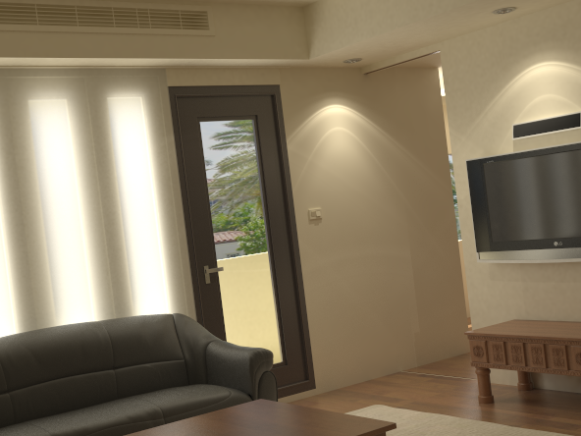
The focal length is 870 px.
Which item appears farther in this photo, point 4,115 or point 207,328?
point 207,328

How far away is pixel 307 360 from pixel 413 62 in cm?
268

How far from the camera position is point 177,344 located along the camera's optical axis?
5.70m

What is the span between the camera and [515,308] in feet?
20.8

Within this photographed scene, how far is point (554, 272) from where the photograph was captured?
6.04 m

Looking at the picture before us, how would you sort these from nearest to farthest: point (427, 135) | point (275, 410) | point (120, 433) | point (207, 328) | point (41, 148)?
point (275, 410)
point (120, 433)
point (41, 148)
point (207, 328)
point (427, 135)

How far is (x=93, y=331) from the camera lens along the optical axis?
17.8 feet

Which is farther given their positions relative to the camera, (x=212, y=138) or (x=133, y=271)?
(x=212, y=138)

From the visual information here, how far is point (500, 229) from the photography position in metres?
6.23

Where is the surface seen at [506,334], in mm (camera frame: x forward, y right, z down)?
(5747, 1420, 765)

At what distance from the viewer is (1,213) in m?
5.46

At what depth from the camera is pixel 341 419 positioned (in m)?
4.00

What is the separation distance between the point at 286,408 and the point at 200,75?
9.65 feet

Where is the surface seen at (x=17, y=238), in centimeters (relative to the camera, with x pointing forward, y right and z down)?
(551, -175, 13)

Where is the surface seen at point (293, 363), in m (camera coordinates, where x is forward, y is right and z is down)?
(6.80, 0.03, 1.14)

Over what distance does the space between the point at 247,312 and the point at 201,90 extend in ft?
5.59

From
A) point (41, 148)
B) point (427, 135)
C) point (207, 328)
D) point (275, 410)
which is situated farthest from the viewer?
point (427, 135)

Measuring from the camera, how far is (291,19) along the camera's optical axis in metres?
6.61

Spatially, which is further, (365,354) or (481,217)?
(365,354)

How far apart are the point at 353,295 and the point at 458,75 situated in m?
1.95

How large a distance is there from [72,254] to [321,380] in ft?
7.64

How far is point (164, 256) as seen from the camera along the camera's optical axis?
20.1 feet

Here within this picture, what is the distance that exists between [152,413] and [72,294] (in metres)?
1.23
